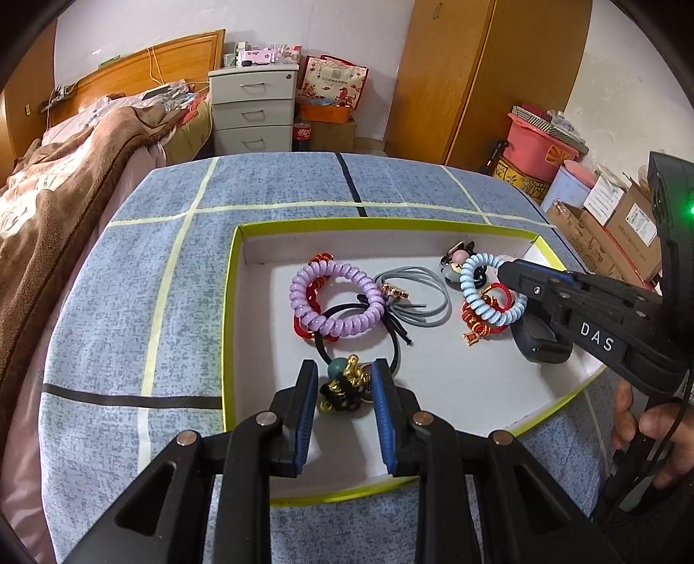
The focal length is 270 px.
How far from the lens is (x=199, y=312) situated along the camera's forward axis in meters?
0.146

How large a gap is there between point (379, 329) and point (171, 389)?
0.123 metres

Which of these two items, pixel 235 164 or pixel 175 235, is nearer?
pixel 175 235

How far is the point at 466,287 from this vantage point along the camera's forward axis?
0.162 metres

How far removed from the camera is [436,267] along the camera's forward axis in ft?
0.649

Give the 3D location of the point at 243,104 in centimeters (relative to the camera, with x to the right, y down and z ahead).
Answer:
(-43.6, -85.0, 87.8)

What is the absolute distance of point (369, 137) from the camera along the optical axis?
1535 millimetres

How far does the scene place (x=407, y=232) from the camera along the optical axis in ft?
0.610

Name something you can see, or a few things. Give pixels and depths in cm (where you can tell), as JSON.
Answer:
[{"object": "black-and-gold charm", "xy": [343, 384], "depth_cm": 12.0}, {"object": "red knotted bracelet", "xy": [479, 324]}, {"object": "black hair tie", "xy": [396, 350]}, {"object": "black fitness band", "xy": [540, 343]}, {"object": "yellow-green tray", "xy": [229, 313], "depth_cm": 11.8}, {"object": "blue patterned tablecloth", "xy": [130, 304], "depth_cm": 13.8}]

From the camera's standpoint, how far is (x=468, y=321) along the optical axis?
0.164 metres

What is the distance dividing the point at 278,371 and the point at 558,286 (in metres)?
0.162

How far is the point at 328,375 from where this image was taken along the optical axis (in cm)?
12.7

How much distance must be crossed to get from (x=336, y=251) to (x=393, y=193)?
0.408 ft

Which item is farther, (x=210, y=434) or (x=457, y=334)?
(x=457, y=334)

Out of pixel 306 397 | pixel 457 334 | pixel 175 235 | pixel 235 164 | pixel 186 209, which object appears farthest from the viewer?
pixel 235 164

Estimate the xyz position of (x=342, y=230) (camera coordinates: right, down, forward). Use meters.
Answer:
(0.000, -0.046, 0.173)

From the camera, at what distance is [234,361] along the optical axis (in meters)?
0.111

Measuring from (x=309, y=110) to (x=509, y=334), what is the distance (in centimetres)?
146.1
